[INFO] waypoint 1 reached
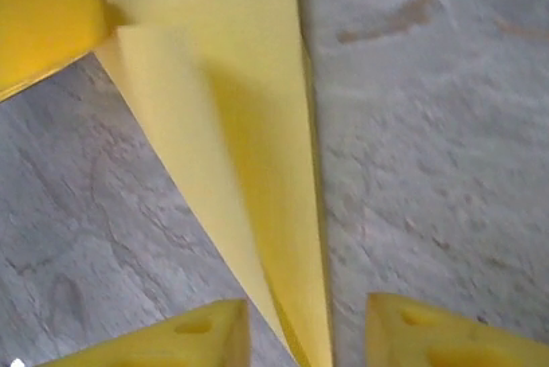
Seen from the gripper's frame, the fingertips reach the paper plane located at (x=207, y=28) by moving 2.6 centimeters to the left, 3.5 centimeters up and 6.6 centimeters forward.
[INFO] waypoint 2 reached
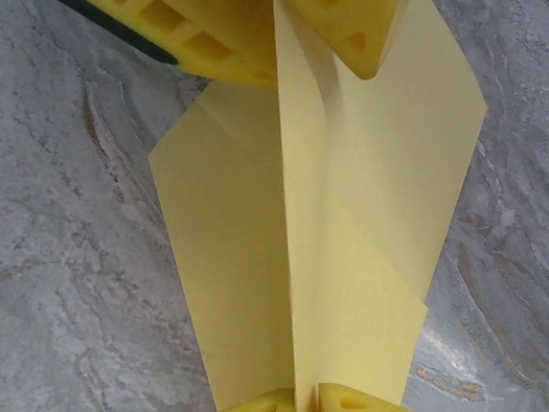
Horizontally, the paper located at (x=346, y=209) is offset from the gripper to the right.
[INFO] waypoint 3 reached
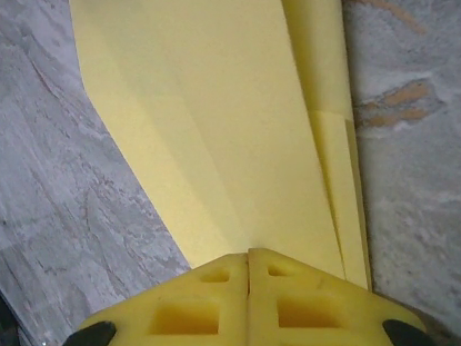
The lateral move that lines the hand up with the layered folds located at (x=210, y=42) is 0.8 centimeters to the left.
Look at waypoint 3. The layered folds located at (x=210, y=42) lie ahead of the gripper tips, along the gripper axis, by 1.5 centimeters.
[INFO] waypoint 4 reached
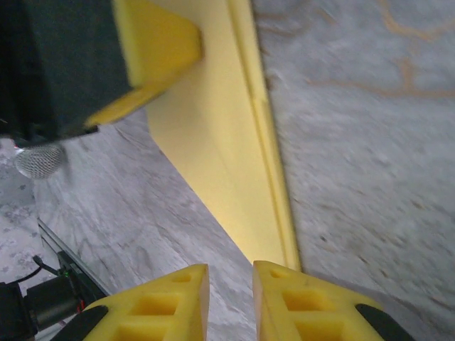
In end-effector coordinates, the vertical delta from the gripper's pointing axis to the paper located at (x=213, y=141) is 2.7 centimeters up.
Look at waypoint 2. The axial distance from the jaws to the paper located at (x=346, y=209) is 5.9 centimeters.
